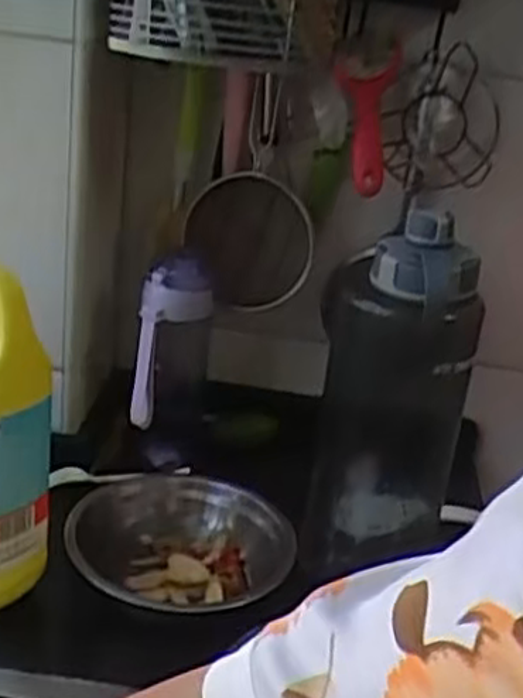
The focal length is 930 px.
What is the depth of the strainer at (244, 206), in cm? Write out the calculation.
Opposite edges: (254, 79), (299, 290)
True size: about 20.8 cm
Size in pixels = sqrt((299 - 254)^2 + (290 - 79)^2) = 216 px
Depth = focal length * true size / size in pixels = 930 * 20.8 / 216 = 89.6 cm
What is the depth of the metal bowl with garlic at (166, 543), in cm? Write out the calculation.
Opposite edges: (64, 543), (296, 543)
True size: about 19.1 cm
Size in pixels = 296 - 64 = 232 px
Depth = focal length * true size / size in pixels = 930 * 19.1 / 232 = 76.6 cm
